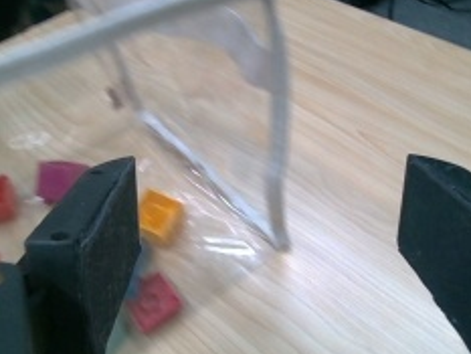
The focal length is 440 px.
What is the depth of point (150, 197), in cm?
34.0
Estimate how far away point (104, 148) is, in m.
0.408
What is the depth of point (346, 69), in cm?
46.2
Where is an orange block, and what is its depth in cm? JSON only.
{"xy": [162, 209], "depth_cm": 33.5}
